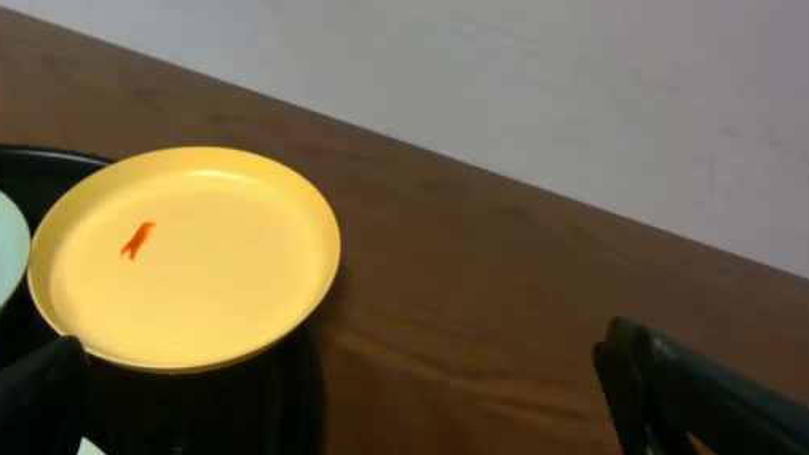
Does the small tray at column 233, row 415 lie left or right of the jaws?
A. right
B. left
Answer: B
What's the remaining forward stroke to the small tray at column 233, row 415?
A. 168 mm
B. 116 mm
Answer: B
